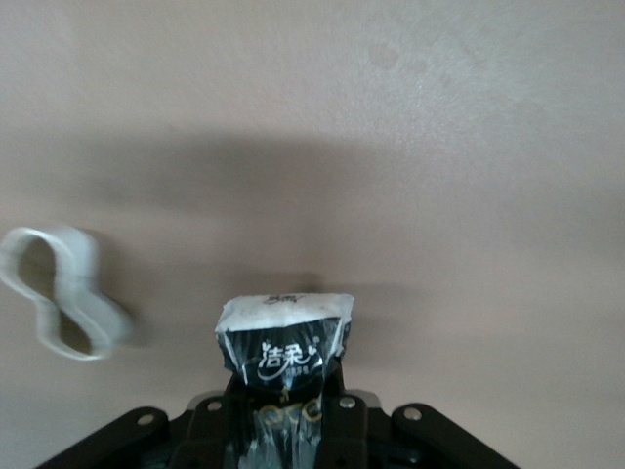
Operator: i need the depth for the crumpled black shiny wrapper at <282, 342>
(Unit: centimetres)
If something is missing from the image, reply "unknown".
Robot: The range from the camera to the crumpled black shiny wrapper at <282, 342> is 12.2 centimetres.
